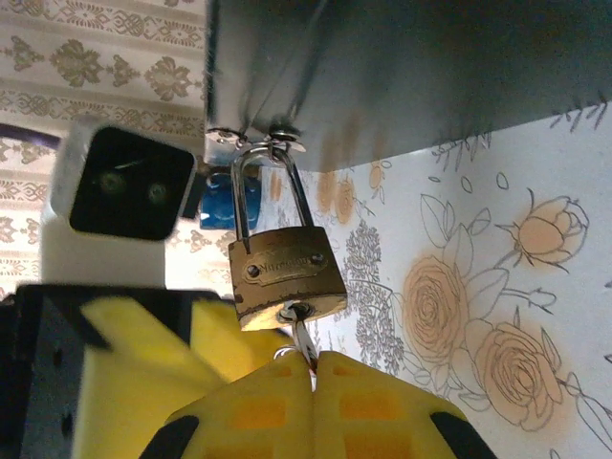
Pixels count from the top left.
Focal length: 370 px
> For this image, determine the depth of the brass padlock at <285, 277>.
about 0.100 metres
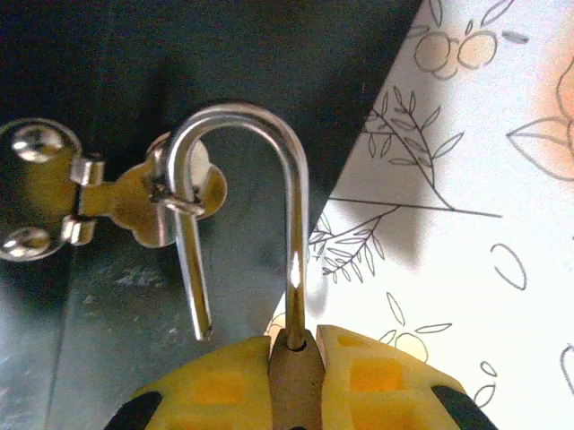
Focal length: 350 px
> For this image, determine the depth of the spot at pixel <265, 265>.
about 0.113 metres
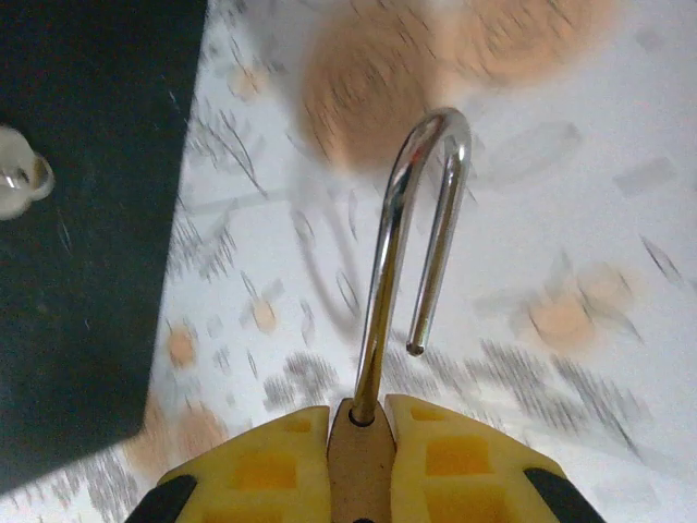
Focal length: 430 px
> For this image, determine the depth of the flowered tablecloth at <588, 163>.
about 0.088 metres
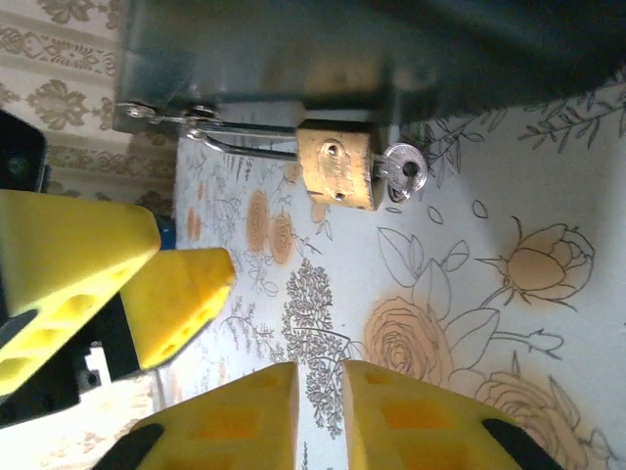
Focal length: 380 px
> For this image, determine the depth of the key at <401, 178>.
about 0.121 metres
